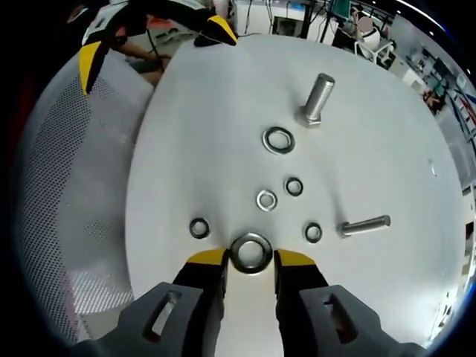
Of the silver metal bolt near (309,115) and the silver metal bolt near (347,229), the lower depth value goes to the silver metal bolt near (347,229).
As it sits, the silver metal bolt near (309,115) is 6.6 centimetres tall.
